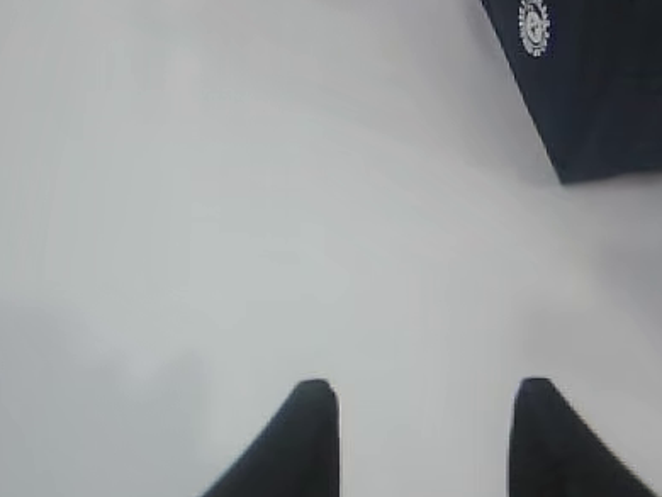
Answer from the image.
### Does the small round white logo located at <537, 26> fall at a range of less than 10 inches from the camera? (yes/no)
no

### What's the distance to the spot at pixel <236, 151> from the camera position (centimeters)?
43.3 centimeters

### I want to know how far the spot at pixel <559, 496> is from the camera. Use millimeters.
86 millimeters

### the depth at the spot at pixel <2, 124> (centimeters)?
45.2 centimeters

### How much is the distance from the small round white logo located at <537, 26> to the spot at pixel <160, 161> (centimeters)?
20.0 centimeters

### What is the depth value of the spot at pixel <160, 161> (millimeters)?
433 millimeters

